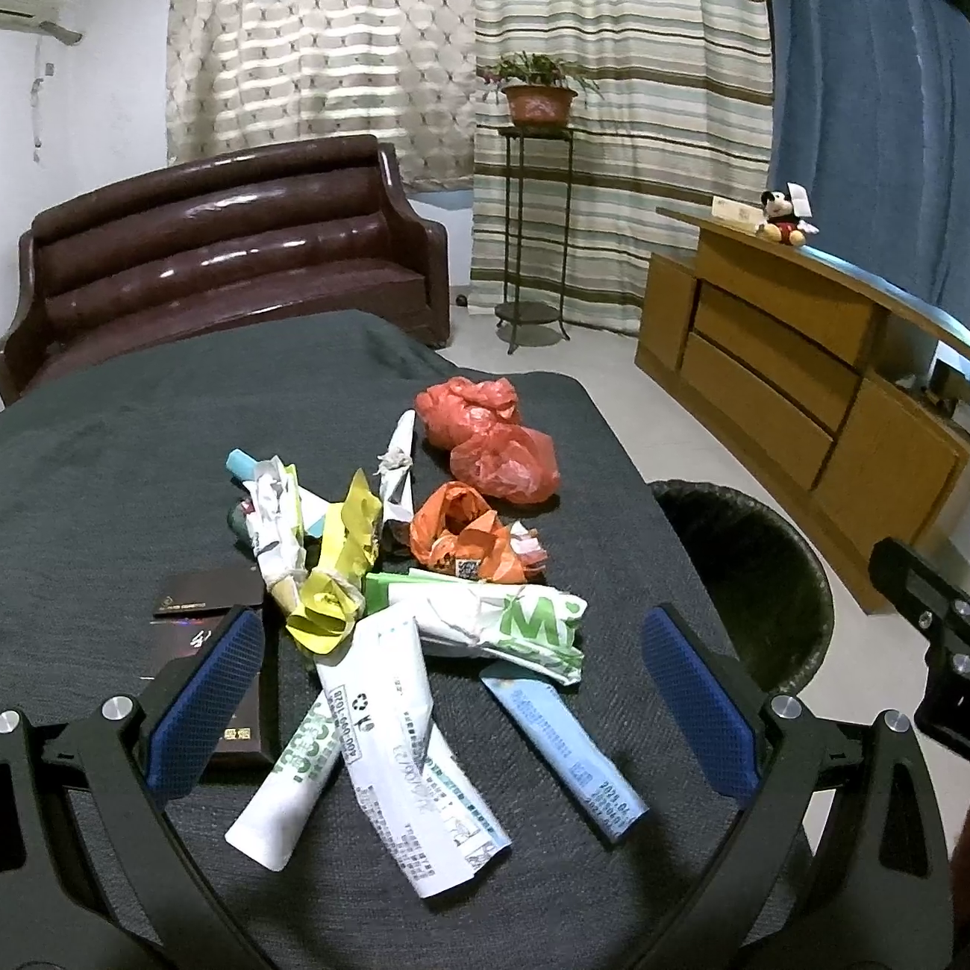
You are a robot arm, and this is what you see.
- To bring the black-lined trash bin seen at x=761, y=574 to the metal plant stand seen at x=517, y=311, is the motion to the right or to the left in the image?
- left
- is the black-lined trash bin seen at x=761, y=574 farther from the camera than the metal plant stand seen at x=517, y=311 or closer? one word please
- closer
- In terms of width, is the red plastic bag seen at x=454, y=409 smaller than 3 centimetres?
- no
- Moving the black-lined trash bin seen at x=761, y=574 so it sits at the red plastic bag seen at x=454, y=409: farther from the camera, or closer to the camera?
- closer
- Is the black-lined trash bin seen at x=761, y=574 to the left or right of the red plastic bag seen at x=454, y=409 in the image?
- right
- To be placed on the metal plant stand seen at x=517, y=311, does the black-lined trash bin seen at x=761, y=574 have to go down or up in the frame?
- up
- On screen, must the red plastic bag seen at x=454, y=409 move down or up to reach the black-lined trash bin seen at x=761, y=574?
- down
